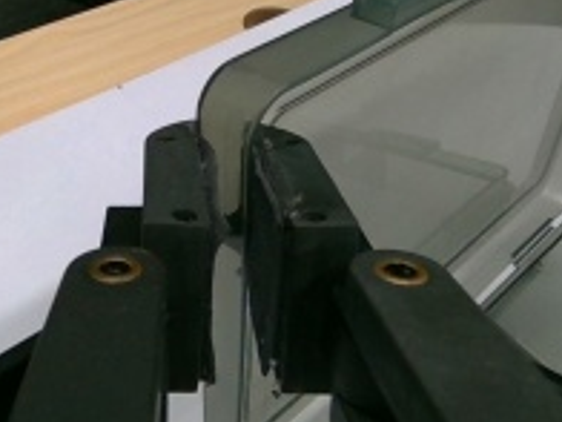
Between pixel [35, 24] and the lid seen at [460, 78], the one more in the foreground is the lid seen at [460, 78].
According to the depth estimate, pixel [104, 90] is 36.1 cm from the camera.
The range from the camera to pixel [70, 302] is 6.6 cm.
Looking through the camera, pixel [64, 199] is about 27.6 cm away.
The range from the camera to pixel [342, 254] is 8.1 cm.
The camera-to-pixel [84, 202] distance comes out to 27.7 cm.
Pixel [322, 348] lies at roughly 8.6 cm from the camera.
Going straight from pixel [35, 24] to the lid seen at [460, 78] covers 143.0 cm.
